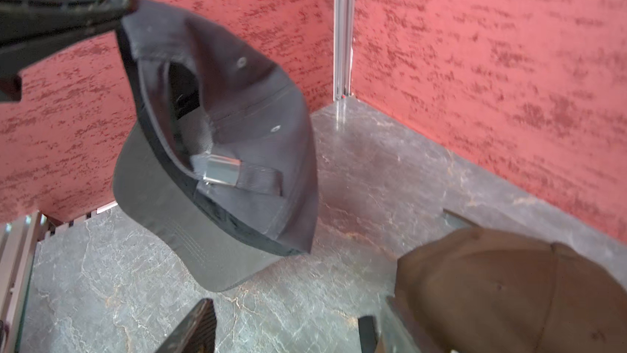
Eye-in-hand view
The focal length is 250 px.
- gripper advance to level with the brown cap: 5.9cm
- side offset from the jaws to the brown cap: right: 16.5cm
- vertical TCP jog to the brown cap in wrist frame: down: 8.3cm
